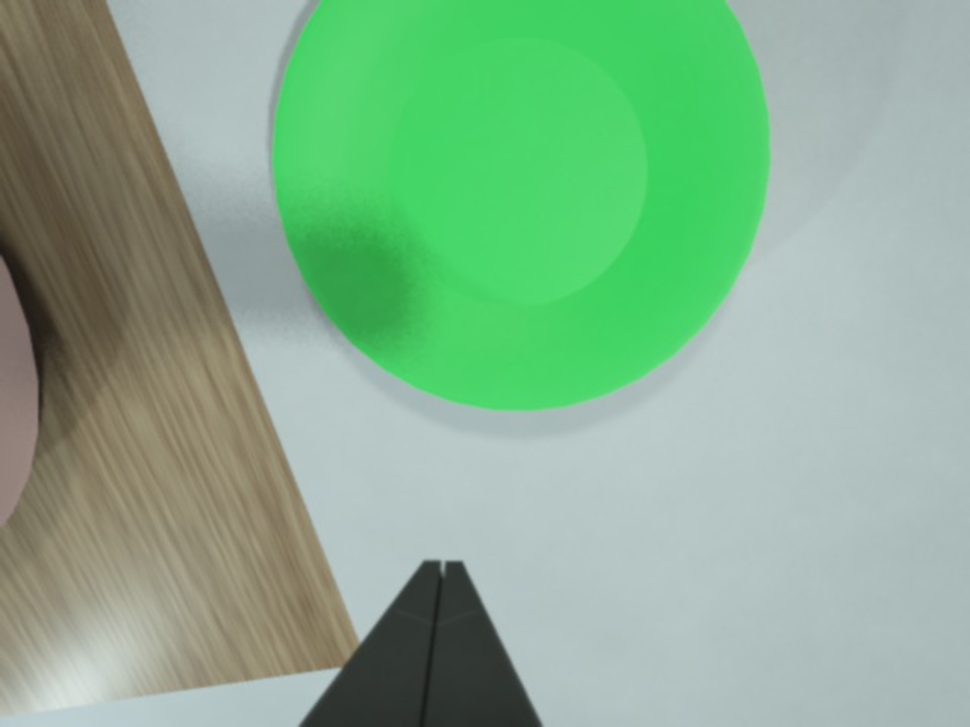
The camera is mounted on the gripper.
Q: whats the distance gripper tips -> the plate at column 520, row 187
(Unit: mm) No need to be exact. Answer in JSON.
A: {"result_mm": 144}
Q: From the fingertips, how far forward (along the gripper axis) is pixel column 960, row 253? (Unit: mm) No need to be exact. Answer in JSON.
A: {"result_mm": 127}
Q: Where is pixel column 960, row 253 left-right relative to the gripper fingers, and how far? (Unit: mm) No need to be exact. Answer in JSON. Positive means right.
A: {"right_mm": 162}
Q: How far past the fingertips, in the pointing direction, is pixel column 697, row 586? (Unit: mm) No need to be exact. Answer in JSON.
A: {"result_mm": 122}
